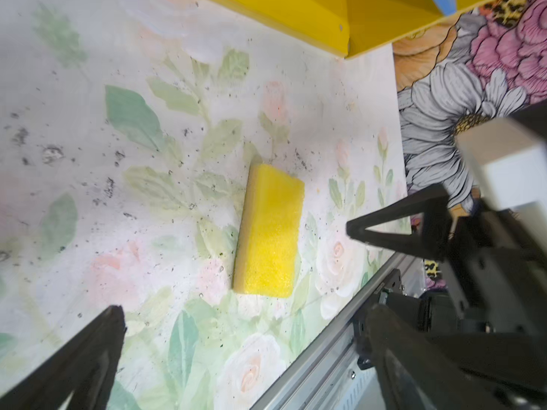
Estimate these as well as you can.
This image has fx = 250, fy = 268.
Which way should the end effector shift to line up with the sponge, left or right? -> right
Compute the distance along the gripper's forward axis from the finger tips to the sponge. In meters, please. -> 0.135
